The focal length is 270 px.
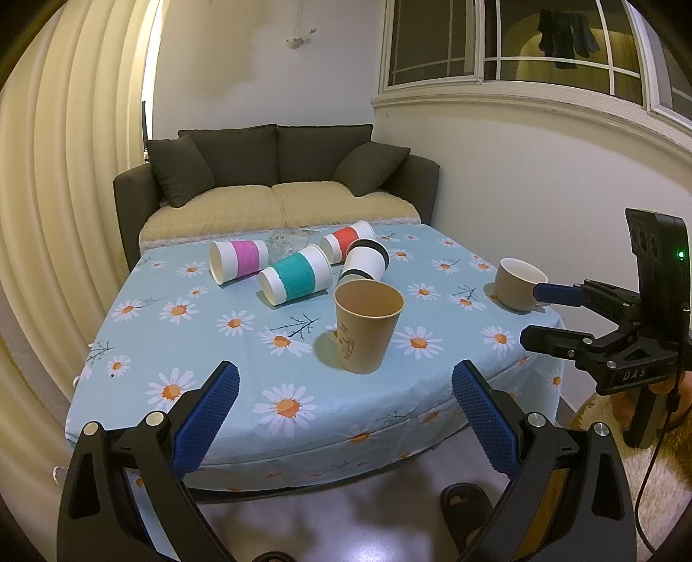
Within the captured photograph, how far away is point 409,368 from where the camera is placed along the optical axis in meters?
0.295

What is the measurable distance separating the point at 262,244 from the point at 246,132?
1081 mm

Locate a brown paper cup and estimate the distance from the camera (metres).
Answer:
[366,324], 0.239 metres

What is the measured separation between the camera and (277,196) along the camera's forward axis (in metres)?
1.071

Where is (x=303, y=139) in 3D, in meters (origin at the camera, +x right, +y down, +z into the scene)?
(-0.236, -0.799, 1.248)

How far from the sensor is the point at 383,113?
1.361 metres

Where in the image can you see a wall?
(519, 182)

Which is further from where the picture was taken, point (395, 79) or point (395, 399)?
point (395, 79)

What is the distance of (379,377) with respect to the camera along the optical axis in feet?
0.925

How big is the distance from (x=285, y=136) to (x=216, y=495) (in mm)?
1518

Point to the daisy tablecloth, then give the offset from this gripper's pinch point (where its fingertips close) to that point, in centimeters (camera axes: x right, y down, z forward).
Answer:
[208,329], offset (-18.6, 1.8, 19.1)

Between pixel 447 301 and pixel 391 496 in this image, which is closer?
pixel 447 301

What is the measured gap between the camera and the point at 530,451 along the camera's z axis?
0.050m

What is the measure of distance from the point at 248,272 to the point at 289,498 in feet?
1.633

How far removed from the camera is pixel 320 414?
23.9 centimetres

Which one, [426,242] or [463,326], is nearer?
[463,326]

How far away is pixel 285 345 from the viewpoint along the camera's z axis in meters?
0.314

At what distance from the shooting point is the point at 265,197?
1032mm

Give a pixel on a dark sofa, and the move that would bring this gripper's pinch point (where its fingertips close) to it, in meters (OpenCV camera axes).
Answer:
(276, 178), offset (-0.383, -0.629, 1.178)

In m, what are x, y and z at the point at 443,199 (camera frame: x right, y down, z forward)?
(0.423, -0.397, 1.075)

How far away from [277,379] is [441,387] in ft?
0.617
